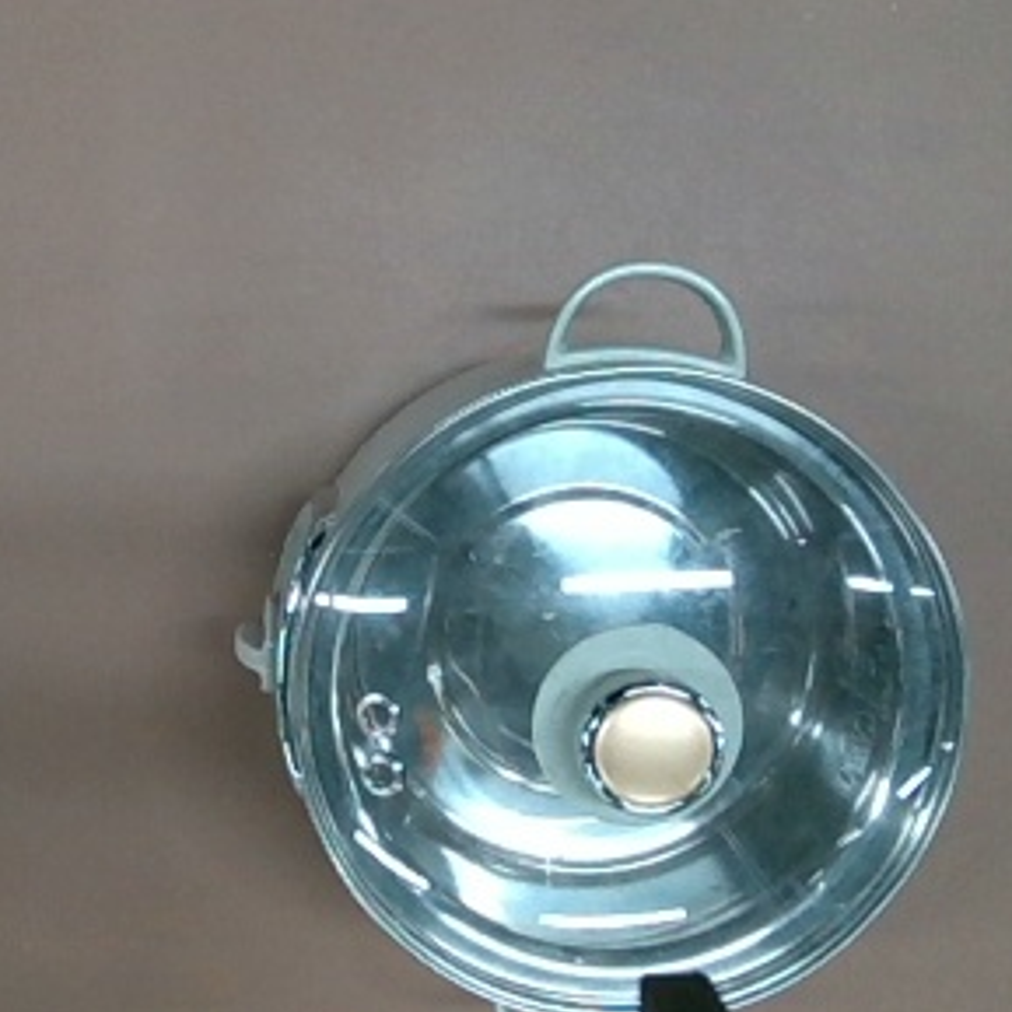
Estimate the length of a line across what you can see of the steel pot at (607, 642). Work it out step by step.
Real size ≈ 24.6 cm
Opposite edges: (358, 898), (877, 466)
Size in pixels = √((877 - 358)² + (898 - 466)²) = 675 px
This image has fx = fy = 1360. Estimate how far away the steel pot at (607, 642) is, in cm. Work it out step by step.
Depth = focal length · real size / size in pixels = 1360 · 24.6 / 675 = 49.6 cm
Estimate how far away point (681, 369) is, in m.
0.479
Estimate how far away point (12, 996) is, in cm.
64.2
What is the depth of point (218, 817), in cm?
62.8
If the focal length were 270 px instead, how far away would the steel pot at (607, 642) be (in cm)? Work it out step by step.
Depth = focal length · real size / size in pixels = 270 · 24.6 / 675 = 9.8 cm
